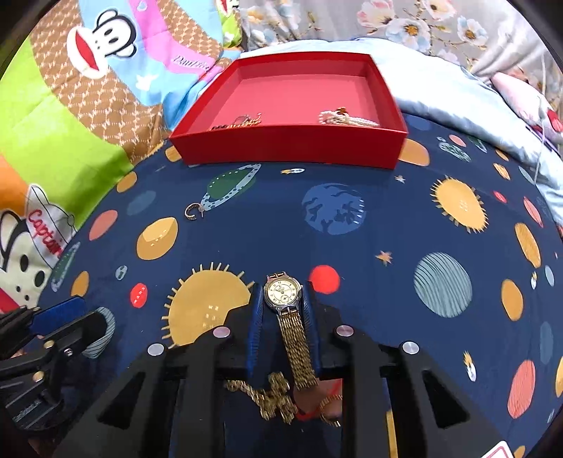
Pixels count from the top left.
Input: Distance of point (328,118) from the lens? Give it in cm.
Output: Somewhere near 22.4 cm.
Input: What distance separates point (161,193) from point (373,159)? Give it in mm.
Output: Somewhere around 221 mm.
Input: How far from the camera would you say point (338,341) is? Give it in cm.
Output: Roughly 7.4 cm from the viewpoint.
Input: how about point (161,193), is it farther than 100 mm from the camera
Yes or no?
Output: Yes
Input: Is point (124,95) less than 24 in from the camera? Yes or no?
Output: Yes
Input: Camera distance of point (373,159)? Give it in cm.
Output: The depth is 18.4 cm.
